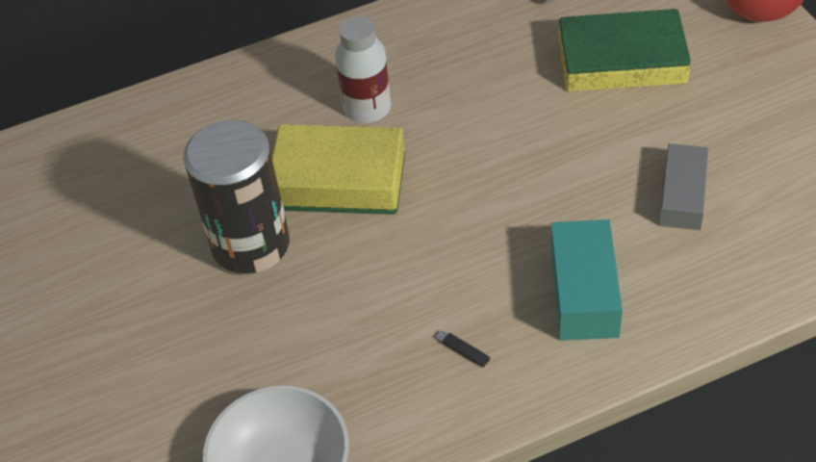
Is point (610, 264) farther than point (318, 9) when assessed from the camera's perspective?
No

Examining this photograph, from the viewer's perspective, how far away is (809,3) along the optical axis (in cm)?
241.4

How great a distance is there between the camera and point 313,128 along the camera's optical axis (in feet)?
3.616

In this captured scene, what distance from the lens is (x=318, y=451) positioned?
0.939 m

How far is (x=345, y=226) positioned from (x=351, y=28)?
17.0 centimetres

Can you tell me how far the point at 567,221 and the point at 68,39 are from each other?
1.712 meters

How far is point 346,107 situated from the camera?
3.754 feet

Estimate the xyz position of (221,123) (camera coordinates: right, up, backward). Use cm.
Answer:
(-14.4, 8.3, -99.1)

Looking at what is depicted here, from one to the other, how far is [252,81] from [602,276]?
403 millimetres

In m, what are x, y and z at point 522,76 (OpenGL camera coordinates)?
(0.105, 0.142, -1.173)

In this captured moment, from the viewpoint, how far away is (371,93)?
3.682 feet

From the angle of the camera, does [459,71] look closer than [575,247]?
No

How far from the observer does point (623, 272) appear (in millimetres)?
1027

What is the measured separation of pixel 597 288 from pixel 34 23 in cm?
184.4

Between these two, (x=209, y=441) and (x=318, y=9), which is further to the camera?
(x=318, y=9)

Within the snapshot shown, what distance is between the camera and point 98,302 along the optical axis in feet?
3.426

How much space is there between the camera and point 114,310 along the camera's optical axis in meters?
1.038
